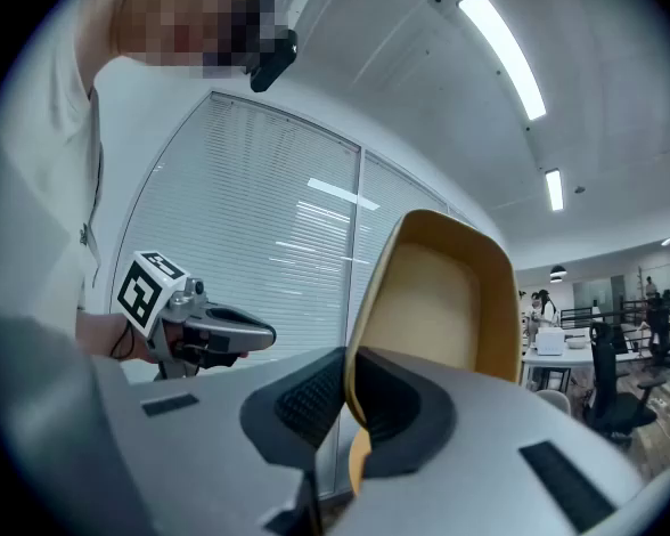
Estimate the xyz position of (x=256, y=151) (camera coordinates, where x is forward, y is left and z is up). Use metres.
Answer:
(0.795, 0.437, 0.632)

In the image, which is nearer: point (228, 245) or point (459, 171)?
point (228, 245)

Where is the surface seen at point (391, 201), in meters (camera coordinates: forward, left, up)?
(1.199, -0.421, 0.503)

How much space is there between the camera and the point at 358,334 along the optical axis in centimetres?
10.3

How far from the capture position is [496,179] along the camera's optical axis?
2248 millimetres

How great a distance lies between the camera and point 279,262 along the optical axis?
0.796 m

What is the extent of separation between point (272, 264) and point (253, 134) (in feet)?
2.505

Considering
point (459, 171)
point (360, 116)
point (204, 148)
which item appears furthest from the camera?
point (459, 171)

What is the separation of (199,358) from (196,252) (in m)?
0.664

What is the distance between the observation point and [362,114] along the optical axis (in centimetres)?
123.2

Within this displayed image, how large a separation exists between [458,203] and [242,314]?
244.2 centimetres

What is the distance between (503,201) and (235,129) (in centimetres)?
473.4

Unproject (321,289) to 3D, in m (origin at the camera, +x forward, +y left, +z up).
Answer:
(0.870, 0.067, -0.107)

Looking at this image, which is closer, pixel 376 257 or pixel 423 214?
pixel 423 214

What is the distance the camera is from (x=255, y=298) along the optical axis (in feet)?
2.397

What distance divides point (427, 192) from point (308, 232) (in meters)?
1.313

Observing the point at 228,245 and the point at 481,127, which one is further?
the point at 481,127

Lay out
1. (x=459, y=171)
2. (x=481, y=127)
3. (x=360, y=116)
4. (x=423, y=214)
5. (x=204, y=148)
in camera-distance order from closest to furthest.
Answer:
(x=423, y=214)
(x=204, y=148)
(x=360, y=116)
(x=481, y=127)
(x=459, y=171)

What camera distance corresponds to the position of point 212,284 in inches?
25.86

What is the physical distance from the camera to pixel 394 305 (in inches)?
5.43

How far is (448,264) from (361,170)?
45.42 inches

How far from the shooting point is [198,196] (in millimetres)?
656

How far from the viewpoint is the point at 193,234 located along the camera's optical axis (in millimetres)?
637
